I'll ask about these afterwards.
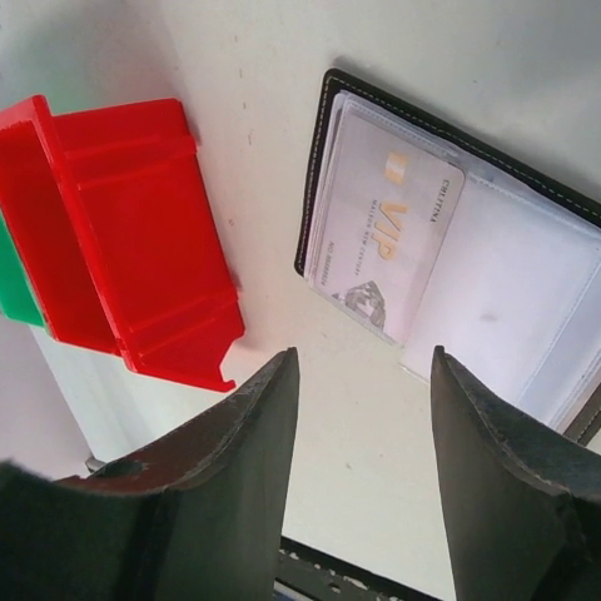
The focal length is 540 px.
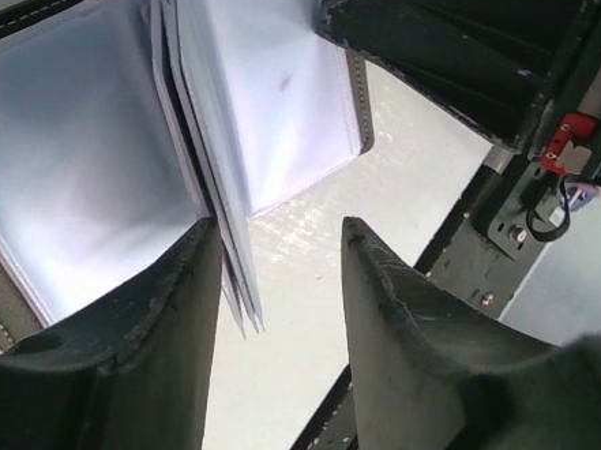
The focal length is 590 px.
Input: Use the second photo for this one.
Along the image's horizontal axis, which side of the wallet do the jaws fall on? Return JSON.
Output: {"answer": "right"}
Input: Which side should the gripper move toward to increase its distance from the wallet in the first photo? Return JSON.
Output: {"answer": "left"}
